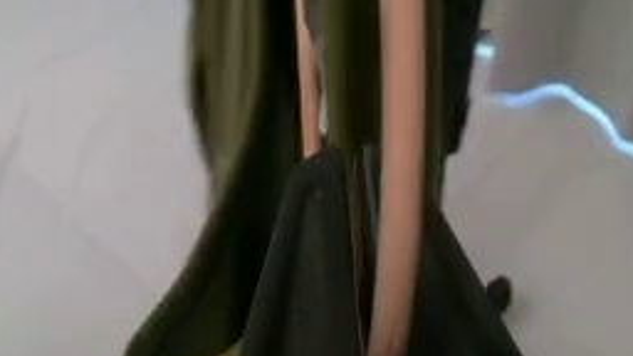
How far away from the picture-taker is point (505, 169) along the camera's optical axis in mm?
1363

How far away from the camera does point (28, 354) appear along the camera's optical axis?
114.4 centimetres

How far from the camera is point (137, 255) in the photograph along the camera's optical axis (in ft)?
4.137

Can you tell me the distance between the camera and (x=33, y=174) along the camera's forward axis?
137.3cm

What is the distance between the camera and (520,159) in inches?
54.09

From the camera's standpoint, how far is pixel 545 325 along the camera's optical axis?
116.6 centimetres

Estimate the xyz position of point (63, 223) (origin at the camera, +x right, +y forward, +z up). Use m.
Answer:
(-0.421, 1.303, -0.076)

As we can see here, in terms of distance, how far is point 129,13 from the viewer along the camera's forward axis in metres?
1.651

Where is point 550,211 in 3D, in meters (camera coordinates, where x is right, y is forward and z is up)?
(0.377, 1.302, -0.054)

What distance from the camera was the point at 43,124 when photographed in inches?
57.25

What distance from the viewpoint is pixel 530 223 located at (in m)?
1.289

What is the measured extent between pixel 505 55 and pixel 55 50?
34.35 inches

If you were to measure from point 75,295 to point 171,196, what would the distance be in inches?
9.15

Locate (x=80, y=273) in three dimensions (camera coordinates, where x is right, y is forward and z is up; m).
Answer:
(-0.373, 1.240, -0.150)
